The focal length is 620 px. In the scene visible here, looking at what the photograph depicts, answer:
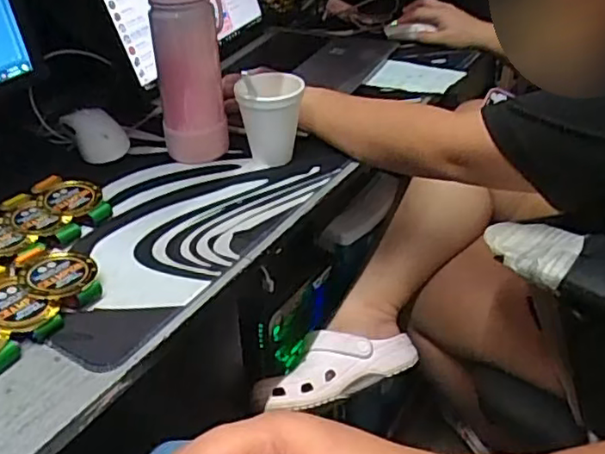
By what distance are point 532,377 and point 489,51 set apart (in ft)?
1.679

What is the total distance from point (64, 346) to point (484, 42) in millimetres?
805

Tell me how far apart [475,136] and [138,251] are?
0.358m

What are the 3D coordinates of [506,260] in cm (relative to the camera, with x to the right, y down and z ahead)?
(20.3, 3.2, 64.0)

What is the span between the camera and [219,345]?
0.763 m

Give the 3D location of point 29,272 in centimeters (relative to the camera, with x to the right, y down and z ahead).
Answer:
(-24.0, 4.0, 53.2)

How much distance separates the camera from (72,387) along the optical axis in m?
0.461

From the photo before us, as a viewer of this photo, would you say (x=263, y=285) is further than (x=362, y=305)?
No

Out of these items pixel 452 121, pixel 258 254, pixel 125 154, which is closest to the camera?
pixel 258 254

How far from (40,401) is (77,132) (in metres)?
0.406

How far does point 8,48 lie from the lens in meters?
0.715

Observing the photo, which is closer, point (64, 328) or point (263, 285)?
point (64, 328)

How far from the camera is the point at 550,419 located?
0.803 meters

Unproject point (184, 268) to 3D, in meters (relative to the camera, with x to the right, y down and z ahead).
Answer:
(-0.110, 0.038, 0.570)

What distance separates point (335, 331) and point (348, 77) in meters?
0.365

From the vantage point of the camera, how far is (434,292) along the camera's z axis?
2.986ft

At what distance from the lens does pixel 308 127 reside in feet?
2.440

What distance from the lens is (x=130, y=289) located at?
546mm

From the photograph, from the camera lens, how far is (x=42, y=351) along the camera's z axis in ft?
1.611

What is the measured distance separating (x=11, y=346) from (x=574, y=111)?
0.526m

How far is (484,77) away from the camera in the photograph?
102.9 centimetres

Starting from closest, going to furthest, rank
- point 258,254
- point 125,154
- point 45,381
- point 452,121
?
point 45,381 → point 258,254 → point 452,121 → point 125,154

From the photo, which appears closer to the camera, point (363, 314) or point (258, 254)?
point (258, 254)
